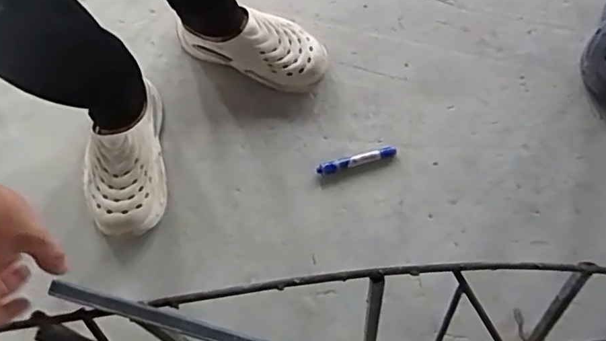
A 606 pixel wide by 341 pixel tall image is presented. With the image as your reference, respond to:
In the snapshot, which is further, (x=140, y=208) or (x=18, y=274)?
(x=140, y=208)

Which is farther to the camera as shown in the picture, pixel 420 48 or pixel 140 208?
pixel 420 48

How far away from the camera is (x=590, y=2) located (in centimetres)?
94.9

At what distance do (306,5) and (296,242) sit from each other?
0.45 metres

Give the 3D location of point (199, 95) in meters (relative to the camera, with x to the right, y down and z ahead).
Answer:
(-0.183, -0.133, 0.922)

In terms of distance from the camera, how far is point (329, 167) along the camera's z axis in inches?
34.13

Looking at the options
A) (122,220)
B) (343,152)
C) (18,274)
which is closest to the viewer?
(18,274)

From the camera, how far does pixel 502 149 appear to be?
0.88m

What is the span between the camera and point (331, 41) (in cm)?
94.7

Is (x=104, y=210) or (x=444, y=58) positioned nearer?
(x=104, y=210)

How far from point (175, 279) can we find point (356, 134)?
14.95 inches

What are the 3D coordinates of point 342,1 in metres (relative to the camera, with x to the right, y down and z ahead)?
(0.073, -0.319, 0.966)

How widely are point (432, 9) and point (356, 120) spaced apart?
0.27 metres

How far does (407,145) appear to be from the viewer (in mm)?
890

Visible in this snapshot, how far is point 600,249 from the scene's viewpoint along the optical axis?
0.83 meters

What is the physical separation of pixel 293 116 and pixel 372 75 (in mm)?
159

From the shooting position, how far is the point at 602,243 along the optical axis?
2.726ft

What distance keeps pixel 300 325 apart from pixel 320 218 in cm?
16.4

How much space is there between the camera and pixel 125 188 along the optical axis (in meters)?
0.81

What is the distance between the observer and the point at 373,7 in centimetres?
97.1

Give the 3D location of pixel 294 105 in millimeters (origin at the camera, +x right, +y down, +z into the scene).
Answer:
(-15, -115, 918)

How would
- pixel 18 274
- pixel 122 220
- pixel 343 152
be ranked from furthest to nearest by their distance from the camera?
1. pixel 343 152
2. pixel 122 220
3. pixel 18 274

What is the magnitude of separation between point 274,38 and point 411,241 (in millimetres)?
403
